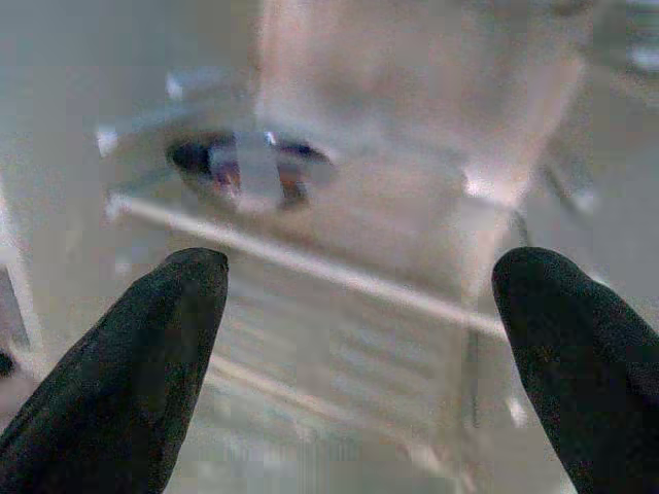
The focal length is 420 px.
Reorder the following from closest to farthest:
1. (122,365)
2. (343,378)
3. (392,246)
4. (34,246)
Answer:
(122,365)
(34,246)
(343,378)
(392,246)

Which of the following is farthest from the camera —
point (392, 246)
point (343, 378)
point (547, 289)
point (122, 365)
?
point (392, 246)

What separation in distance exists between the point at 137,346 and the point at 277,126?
19.92 inches

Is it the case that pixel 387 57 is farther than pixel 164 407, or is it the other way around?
pixel 387 57

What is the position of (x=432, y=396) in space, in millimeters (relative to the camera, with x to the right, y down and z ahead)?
(98, 145, 389)

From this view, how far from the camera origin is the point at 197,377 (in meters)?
0.08

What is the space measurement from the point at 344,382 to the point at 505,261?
317mm

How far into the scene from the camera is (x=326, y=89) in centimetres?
49.9

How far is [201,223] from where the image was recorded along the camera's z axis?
303mm

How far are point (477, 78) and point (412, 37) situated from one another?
0.271 ft

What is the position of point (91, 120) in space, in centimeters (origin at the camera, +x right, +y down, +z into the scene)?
(-17.5, -8.9, 30.6)

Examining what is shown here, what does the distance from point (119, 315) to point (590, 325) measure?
78 mm

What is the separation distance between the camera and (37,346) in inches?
12.78

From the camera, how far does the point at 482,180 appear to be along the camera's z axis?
19.12 inches

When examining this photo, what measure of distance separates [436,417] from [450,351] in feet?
0.27

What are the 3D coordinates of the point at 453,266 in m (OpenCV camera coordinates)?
(0.162, 0.031, 0.540)

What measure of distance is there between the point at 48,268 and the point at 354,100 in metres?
0.35

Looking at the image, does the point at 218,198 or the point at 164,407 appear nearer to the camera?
the point at 164,407

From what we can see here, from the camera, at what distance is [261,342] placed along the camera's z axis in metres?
0.41

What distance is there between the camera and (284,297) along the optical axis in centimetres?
46.8

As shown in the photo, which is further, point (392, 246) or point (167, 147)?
point (392, 246)

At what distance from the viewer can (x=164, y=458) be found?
2.73 inches

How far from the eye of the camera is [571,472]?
7.3 cm
